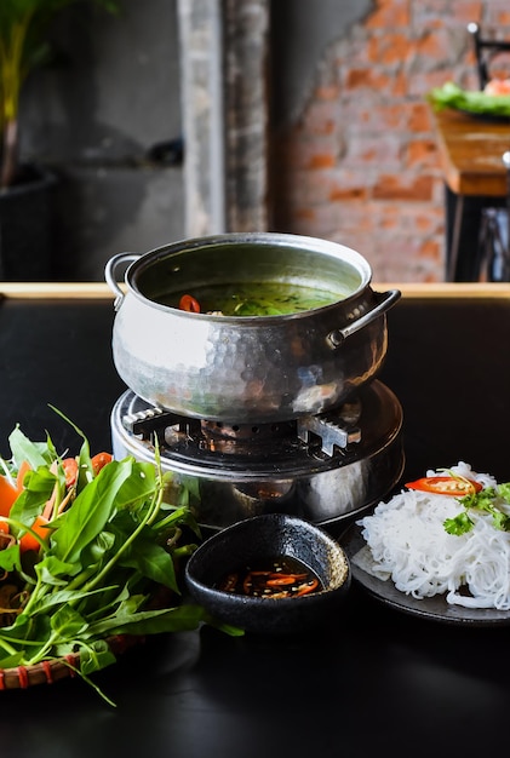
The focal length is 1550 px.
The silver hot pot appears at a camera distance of 112.3 centimetres.
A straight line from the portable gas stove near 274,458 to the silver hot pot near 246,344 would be 9.2 centimetres long.
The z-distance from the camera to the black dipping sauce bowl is 110.9 centimetres.
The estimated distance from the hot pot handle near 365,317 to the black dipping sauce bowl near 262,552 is 18.9 centimetres.
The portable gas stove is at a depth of 115.3 centimetres.
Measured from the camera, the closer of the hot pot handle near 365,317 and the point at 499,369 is the hot pot handle near 365,317.
